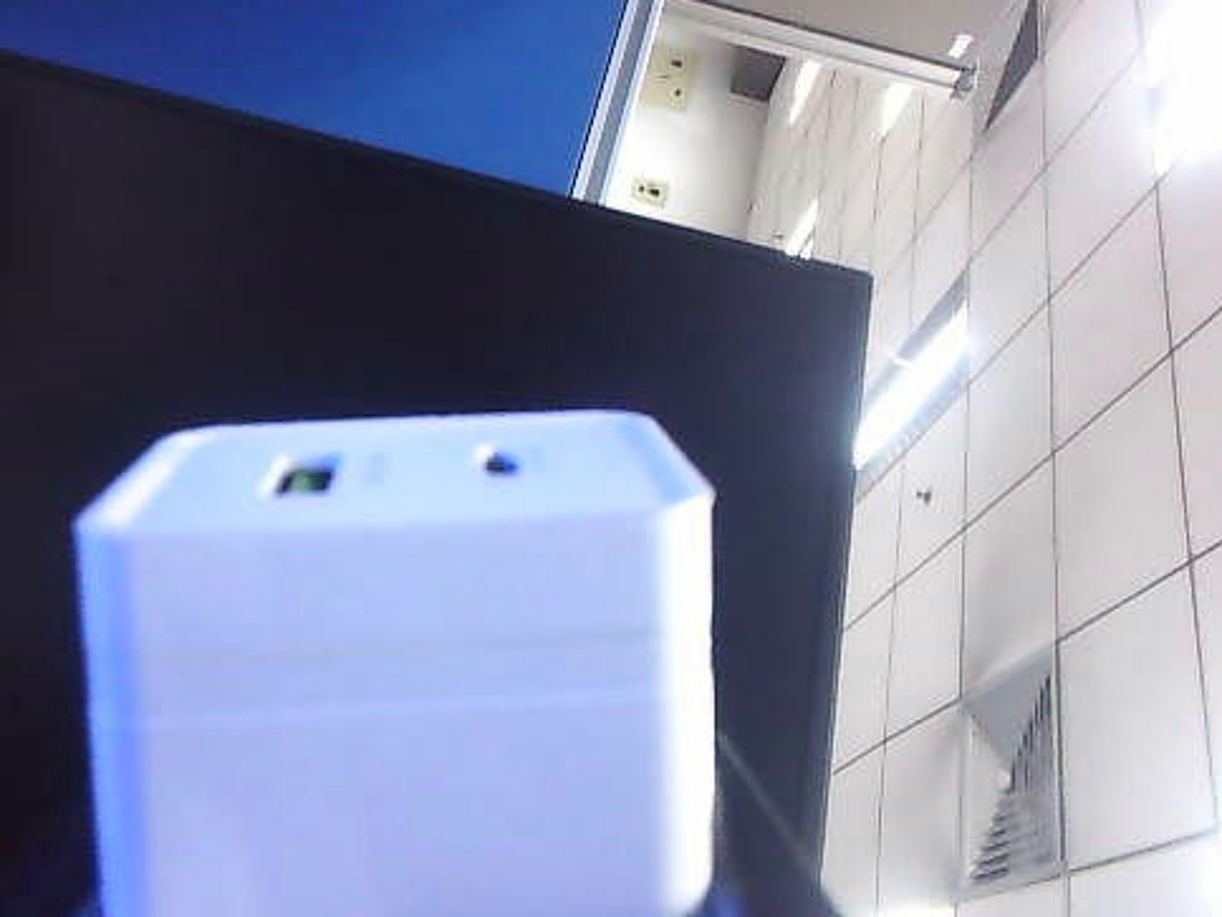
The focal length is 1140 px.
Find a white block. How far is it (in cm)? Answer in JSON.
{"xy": [395, 665], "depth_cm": 8.6}
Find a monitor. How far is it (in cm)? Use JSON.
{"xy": [225, 339], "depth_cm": 36.5}
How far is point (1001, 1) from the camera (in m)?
1.825
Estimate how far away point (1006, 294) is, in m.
3.995
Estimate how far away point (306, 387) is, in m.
0.359
